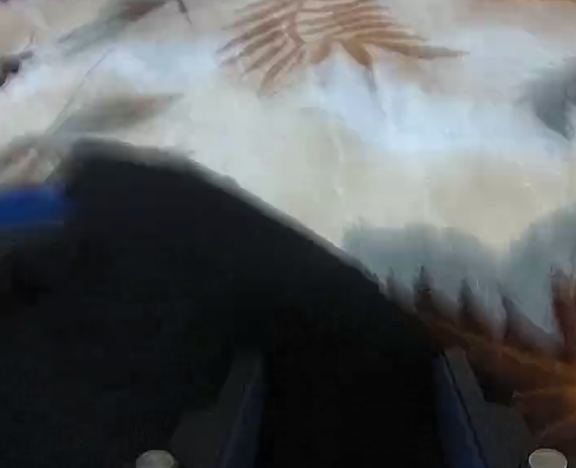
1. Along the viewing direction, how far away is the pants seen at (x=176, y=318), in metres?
0.135
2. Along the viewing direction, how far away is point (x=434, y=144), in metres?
0.190
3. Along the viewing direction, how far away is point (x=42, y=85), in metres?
0.328
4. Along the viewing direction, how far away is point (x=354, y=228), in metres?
0.177
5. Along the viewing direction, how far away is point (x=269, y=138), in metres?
0.218
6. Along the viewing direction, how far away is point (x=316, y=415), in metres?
0.115
